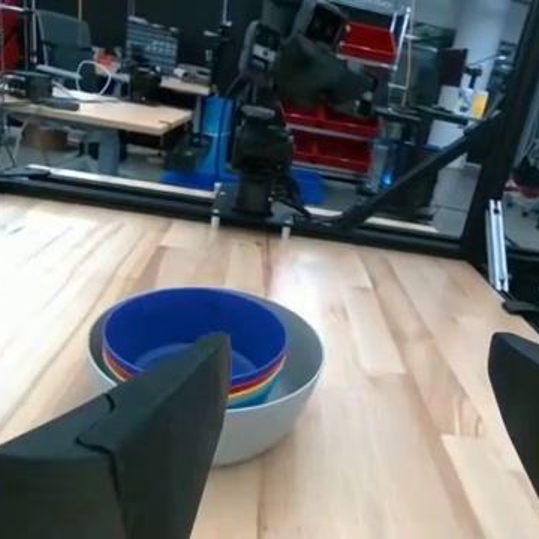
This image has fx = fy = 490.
[INFO] side offset from the jaws to the dark blue bowl located at 174,318 (cm; use signs: + is right): -12.4
[INFO] end-effector offset to the grey outer bowl located at 279,403 (cm; count right and up and forward as positive): -3.5, -11.6, +14.9
[INFO] forward reach from the jaw tips to the dark blue bowl located at 174,318 (cm): 24.5
